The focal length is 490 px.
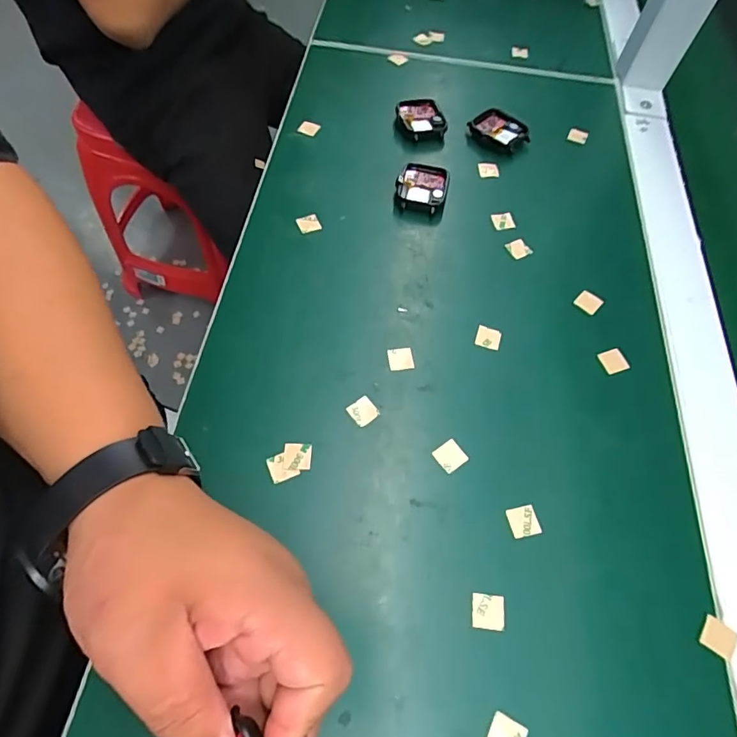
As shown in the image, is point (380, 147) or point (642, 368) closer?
point (642, 368)

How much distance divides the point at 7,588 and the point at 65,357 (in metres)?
0.114

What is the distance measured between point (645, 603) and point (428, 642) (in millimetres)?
114

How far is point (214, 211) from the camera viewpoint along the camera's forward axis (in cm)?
78.4

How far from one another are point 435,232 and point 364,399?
0.151 metres

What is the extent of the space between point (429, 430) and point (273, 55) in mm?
773

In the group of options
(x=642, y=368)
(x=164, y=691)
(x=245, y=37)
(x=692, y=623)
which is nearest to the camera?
(x=164, y=691)

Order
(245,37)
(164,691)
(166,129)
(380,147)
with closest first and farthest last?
(164,691)
(380,147)
(166,129)
(245,37)

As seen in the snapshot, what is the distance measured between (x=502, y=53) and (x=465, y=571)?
0.476m

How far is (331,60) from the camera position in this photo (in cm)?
47.7

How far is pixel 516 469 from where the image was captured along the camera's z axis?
0.281 metres

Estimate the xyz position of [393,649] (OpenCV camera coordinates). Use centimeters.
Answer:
(1.2, 13.3, 23.1)

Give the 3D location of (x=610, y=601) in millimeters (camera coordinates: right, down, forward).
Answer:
(123, 119, 248)

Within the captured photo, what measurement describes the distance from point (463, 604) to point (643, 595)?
9.4 centimetres

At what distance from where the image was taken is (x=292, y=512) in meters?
0.263

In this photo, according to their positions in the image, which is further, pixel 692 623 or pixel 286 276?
pixel 286 276

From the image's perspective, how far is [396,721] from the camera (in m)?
0.219

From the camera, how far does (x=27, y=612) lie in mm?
243

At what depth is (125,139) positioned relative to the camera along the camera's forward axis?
0.743 m

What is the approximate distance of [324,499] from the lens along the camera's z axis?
268 millimetres

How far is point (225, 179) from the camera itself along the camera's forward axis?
76.1 cm

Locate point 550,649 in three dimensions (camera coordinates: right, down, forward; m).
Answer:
(0.088, 0.136, 0.236)

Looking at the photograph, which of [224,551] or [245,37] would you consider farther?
[245,37]
